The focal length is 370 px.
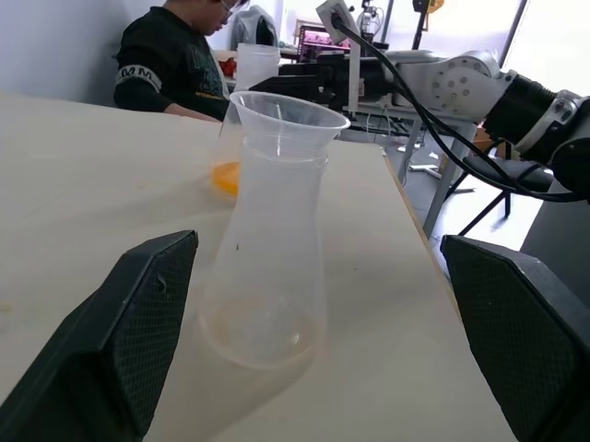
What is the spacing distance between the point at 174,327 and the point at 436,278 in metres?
0.302

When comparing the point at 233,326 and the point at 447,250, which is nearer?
the point at 447,250

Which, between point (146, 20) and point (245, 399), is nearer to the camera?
point (245, 399)

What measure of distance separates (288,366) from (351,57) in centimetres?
26.3

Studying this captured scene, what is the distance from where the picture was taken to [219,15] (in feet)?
3.241

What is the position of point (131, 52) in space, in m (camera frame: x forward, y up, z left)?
(0.906, 0.431, 0.411)

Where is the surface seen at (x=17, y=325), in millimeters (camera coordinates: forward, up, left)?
(226, -64, 174)

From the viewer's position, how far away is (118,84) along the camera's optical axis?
0.880 meters

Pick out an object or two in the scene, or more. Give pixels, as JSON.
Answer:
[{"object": "bottle", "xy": [263, 295]}]

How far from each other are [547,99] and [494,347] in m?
0.337

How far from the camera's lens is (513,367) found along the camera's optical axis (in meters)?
0.068

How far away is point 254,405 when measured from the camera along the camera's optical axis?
0.198m

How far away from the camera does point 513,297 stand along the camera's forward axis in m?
0.070

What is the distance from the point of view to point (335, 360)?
231 mm

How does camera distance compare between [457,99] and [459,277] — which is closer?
[459,277]

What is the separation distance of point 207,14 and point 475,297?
109.8cm

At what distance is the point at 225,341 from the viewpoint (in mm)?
226

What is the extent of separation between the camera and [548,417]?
61 mm
